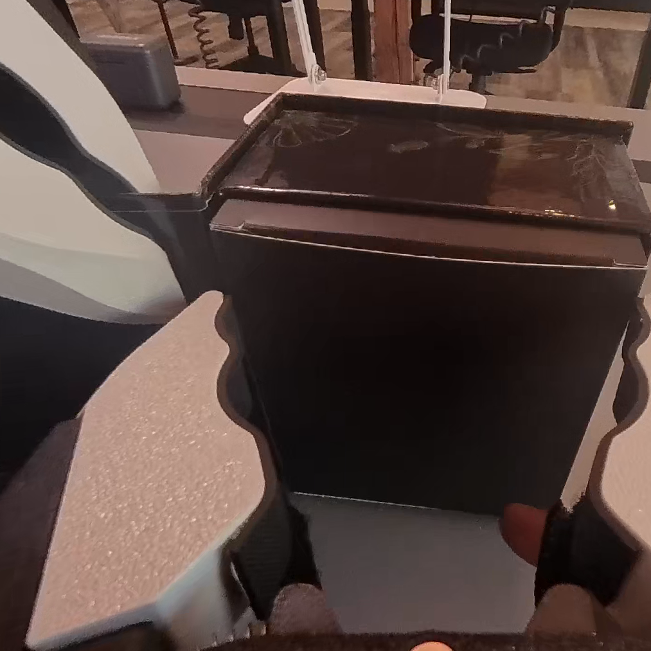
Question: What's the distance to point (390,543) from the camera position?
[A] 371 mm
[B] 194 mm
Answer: B

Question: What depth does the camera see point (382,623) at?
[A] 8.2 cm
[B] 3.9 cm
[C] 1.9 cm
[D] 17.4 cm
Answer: D

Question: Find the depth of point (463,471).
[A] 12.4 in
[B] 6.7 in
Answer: B

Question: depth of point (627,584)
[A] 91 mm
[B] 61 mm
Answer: B

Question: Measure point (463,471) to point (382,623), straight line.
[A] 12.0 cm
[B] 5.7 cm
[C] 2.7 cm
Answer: B

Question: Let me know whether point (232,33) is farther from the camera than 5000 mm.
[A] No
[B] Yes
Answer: A

